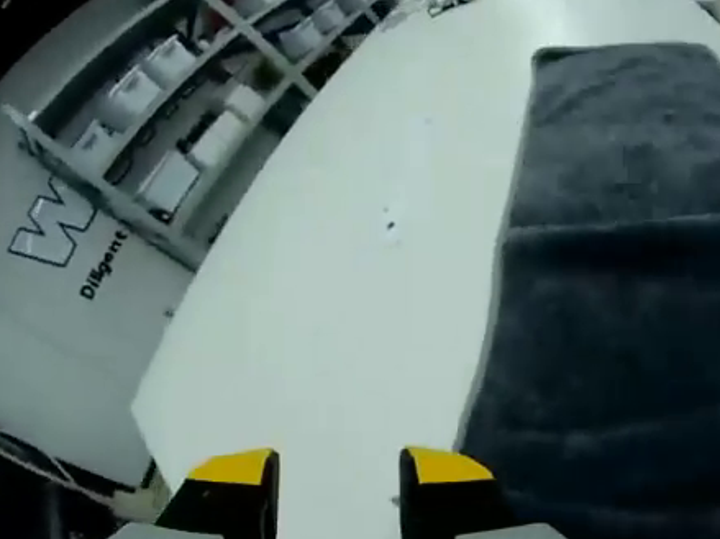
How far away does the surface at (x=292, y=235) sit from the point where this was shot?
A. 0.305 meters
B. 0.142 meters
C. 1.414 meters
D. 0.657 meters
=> A
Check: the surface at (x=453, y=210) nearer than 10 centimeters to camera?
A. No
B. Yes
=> A
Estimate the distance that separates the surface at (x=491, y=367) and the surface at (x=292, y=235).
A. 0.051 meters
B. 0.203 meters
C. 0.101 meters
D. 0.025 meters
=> B
